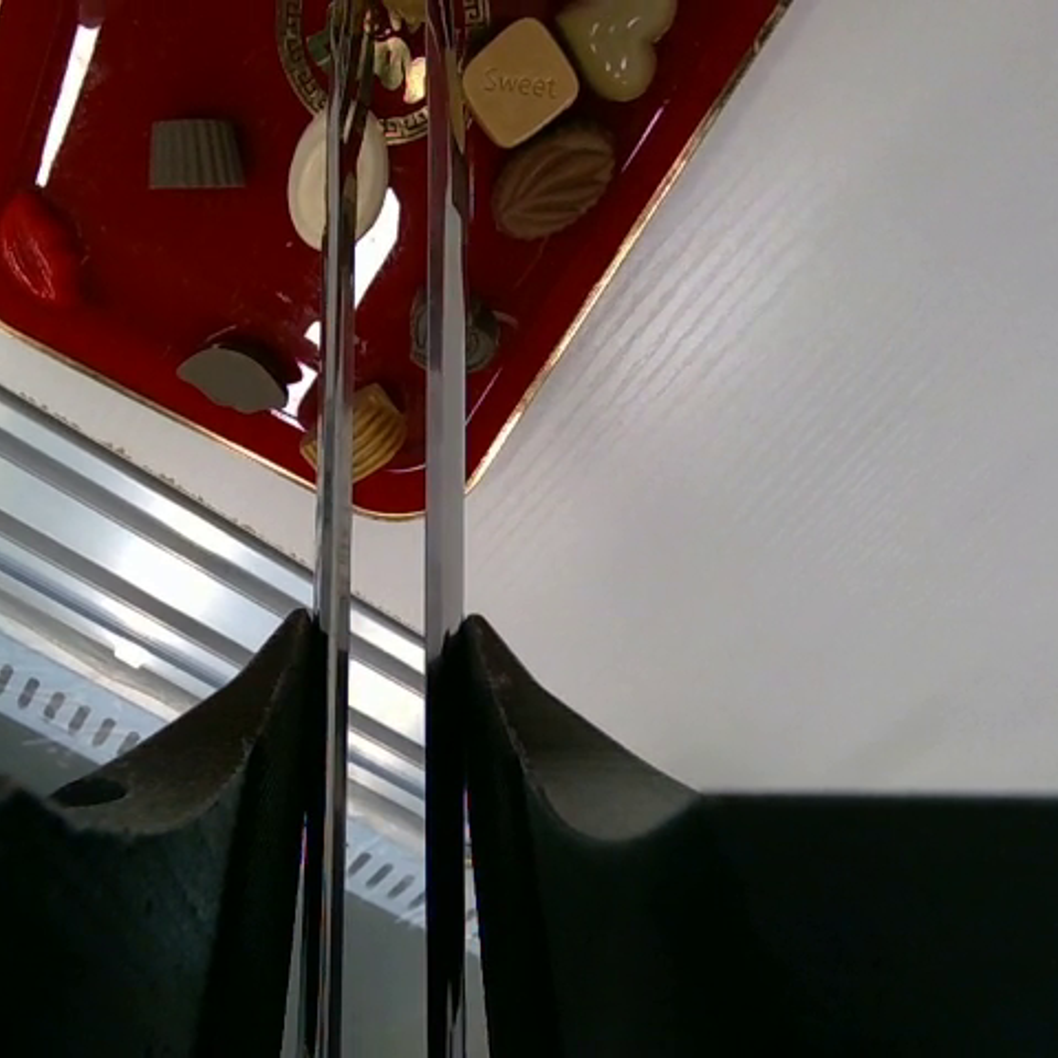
Q1. To push the tray at column 115, row 274 aside, should the gripper travel along the right or left part of the frame?
A1. left

Q2. Which side of centre would the tray at column 115, row 274 appear on in a copy of this photo wrongly mirrored left-to-right once, right or left?
A2. right

